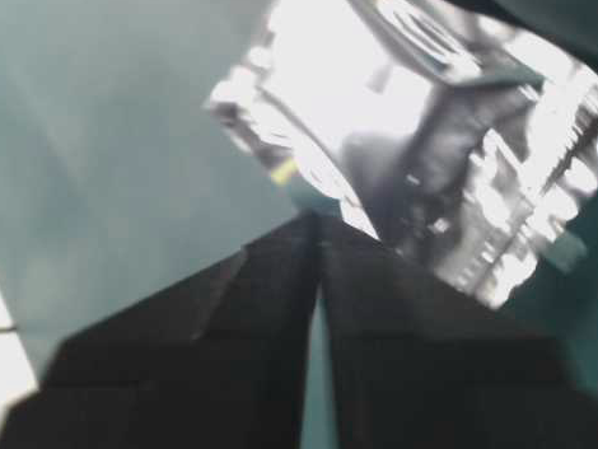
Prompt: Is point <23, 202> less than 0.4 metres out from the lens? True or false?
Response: false

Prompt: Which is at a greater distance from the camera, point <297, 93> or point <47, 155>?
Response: point <47, 155>

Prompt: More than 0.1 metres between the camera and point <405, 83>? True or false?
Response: true

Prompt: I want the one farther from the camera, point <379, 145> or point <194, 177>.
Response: point <194, 177>

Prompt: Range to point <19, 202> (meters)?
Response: 0.536

